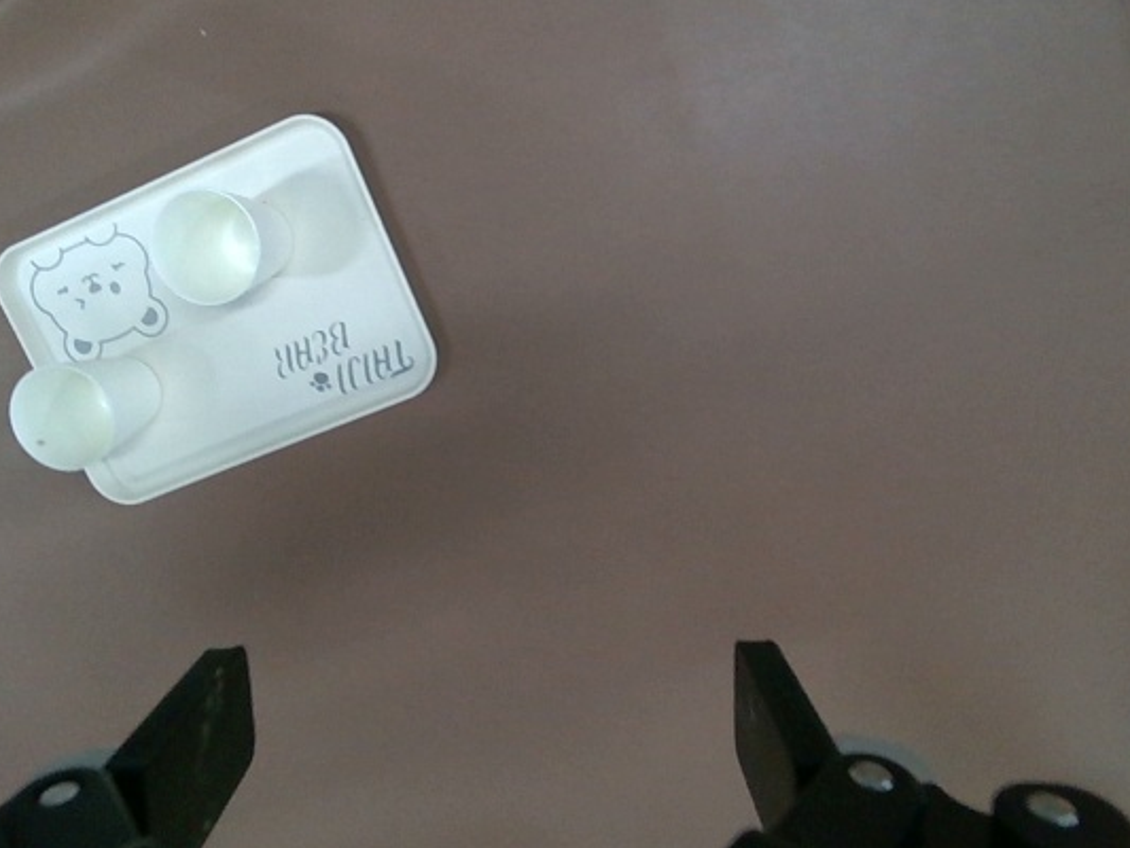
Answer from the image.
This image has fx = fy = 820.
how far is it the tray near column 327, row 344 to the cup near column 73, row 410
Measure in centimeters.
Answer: It's about 18.0 cm.
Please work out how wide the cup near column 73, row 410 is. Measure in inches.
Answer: That'd be about 2.8 in.
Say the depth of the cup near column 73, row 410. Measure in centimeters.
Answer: About 56.9 cm from the camera.
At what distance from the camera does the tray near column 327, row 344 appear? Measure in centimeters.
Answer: I'd estimate 62.9 cm.
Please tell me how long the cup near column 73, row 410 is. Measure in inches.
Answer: Approximately 4.0 in.
